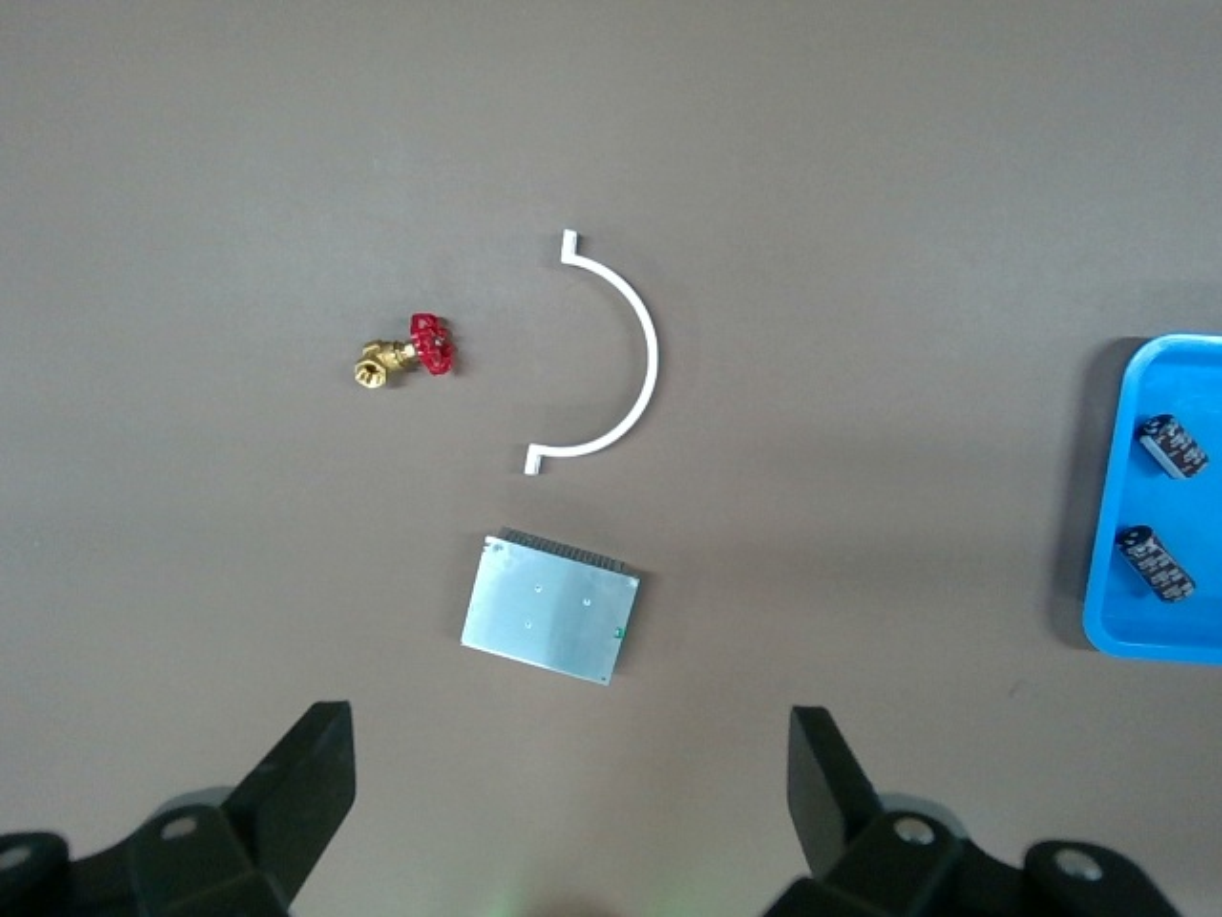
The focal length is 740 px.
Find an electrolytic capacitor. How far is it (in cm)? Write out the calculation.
Pixel: (1138, 543)
Endpoints: (1127, 529), (1183, 599)
Size in pixels = √((1183 − 1127)² + (599 − 529)²) = 90 px
True size ≈ 7.5 cm
Distance from the camera = focal length × true size ÷ size in pixels = 740 × 7.5 ÷ 90 = 61.7 cm
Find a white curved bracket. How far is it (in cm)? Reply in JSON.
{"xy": [569, 256], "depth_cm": 58.5}
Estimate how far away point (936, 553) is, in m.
0.626
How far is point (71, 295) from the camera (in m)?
0.625
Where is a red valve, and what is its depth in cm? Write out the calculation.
Pixel: (430, 335)
Endpoints: (432, 314), (432, 373)
Size in pixels = 373 − 314 = 59 px
True size ≈ 4.7 cm
Distance from the camera = focal length × true size ÷ size in pixels = 740 × 4.7 ÷ 59 = 58.9 cm
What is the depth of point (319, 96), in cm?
59.0
